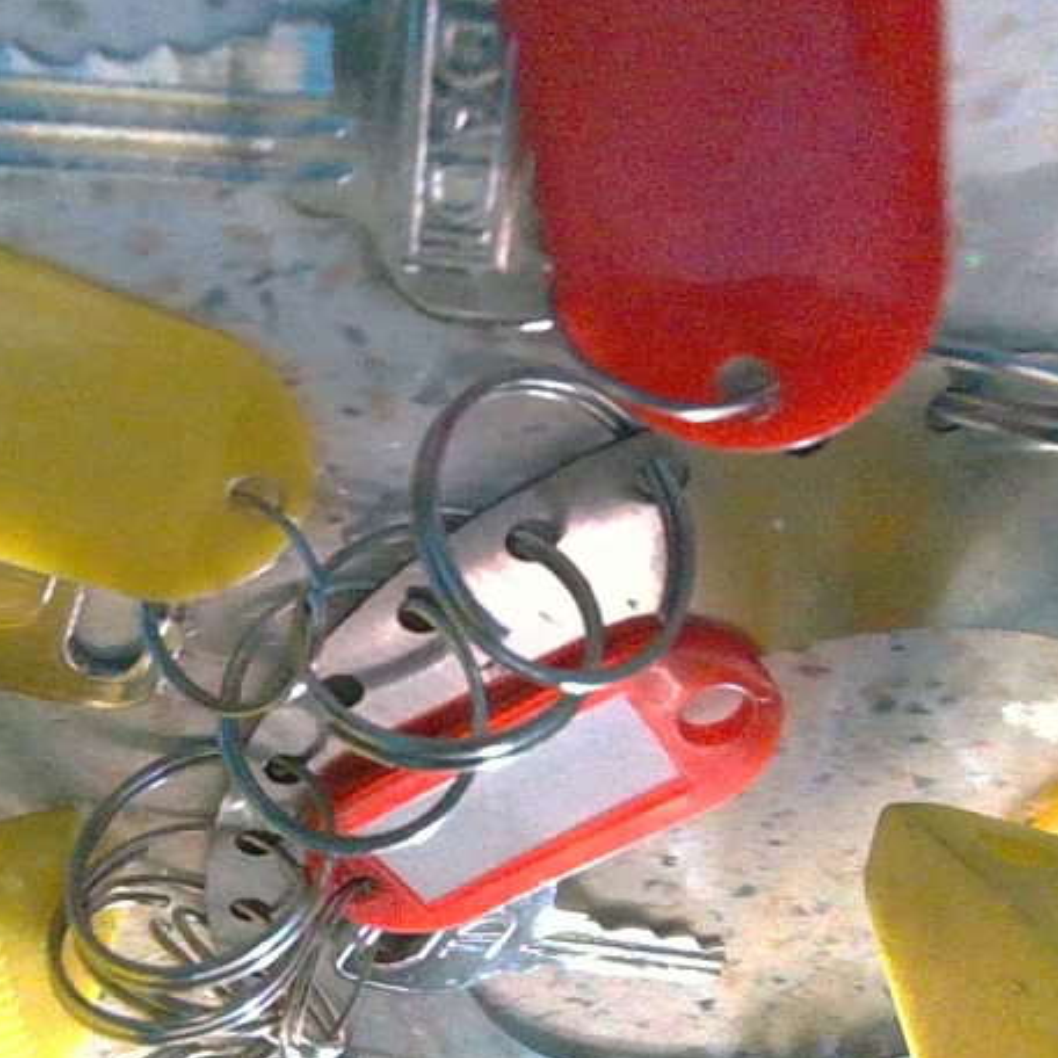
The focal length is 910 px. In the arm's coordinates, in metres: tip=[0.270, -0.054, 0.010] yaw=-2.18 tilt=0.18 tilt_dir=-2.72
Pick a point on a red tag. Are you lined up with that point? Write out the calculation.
Red tag: at (562, 780)
Where the gripper would land: (494, 845)
Gap right in the image ≈ 0.006 m
Gap up in the image ≈ 0.013 m
Image right, in the arm's axes = (cos(yaw), sin(yaw)) = (cos(-2.18), sin(-2.18)) = (-0.572, -0.820)
Image up, in the arm's axes = (-sin(yaw), cos(yaw)) = (0.820, -0.572)
Move = gap right × image right + gap up × image up = 0.006 × (-0.572, -0.820) + 0.013 × (0.820, -0.572) = (0.007, -0.012) m
Goal = tip + move = (0.270, -0.054) + (0.007, -0.012) = (0.277, -0.066) m
Length of the move = √(0.007² + (-0.012)²) = 0.014 m
Lined up (within 0.02 m)? 0.014 < 0.02, so yes
